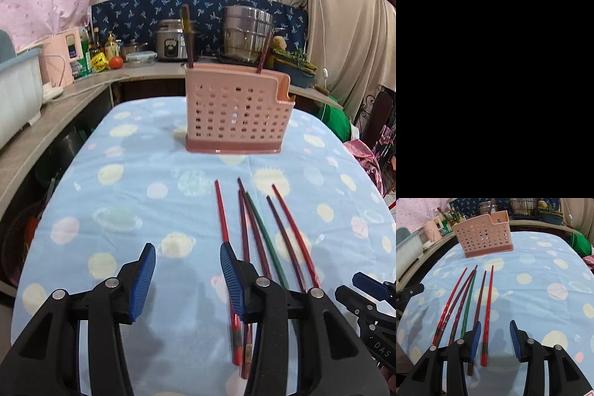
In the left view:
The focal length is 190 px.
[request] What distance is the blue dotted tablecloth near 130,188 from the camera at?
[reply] 26.0 centimetres
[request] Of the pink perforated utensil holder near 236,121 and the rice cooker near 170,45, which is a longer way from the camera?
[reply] The rice cooker
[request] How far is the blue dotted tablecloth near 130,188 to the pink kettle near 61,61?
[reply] 65.2 centimetres
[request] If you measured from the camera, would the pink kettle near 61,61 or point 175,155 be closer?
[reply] Point 175,155
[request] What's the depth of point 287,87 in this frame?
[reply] 27.3 centimetres
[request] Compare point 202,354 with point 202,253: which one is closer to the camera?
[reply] Point 202,354
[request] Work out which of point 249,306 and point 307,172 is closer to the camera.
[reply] Point 249,306
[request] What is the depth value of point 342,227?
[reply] 22.9 centimetres
